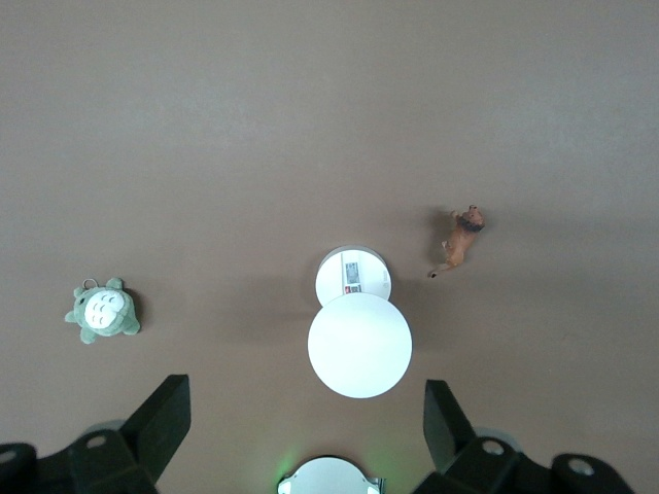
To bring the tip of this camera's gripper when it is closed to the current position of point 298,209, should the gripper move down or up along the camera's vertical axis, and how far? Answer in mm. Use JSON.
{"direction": "up", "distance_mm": 129}

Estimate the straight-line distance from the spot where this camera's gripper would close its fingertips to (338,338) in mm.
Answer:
288

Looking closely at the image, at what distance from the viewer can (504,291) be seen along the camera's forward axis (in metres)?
0.653

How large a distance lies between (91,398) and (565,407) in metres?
0.851

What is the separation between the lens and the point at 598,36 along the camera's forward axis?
1.850 feet

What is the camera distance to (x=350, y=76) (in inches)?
23.04

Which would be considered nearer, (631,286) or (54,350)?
(631,286)

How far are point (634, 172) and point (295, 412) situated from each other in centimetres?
67.9

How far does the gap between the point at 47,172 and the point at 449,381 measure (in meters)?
0.746

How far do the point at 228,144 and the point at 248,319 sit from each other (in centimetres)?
28.7

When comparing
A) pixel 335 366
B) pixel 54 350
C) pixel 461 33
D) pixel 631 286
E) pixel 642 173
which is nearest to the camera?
pixel 335 366

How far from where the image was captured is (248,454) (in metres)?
0.738

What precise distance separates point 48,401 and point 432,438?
832mm

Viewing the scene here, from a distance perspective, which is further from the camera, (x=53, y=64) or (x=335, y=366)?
(x=53, y=64)

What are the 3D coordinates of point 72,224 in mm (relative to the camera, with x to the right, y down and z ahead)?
(-424, -43, 645)

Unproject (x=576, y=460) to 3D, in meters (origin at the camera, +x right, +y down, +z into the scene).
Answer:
(0.060, 0.052, 0.098)

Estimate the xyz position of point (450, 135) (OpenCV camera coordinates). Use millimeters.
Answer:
(178, -175, 601)

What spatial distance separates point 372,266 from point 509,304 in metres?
0.243

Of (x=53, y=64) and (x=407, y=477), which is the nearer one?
(x=53, y=64)

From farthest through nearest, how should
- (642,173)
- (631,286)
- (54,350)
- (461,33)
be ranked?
(54,350), (631,286), (642,173), (461,33)

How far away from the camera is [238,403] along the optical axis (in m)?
0.715

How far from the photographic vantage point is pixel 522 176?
2.008ft

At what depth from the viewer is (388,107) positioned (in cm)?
59.4

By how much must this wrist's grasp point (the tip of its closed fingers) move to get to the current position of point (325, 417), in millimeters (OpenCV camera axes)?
(-2, 236, 551)

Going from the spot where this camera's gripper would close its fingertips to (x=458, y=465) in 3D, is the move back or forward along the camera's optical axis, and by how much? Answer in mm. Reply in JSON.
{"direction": "back", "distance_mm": 67}

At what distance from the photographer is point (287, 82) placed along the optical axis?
1.933 ft

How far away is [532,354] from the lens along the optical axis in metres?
0.677
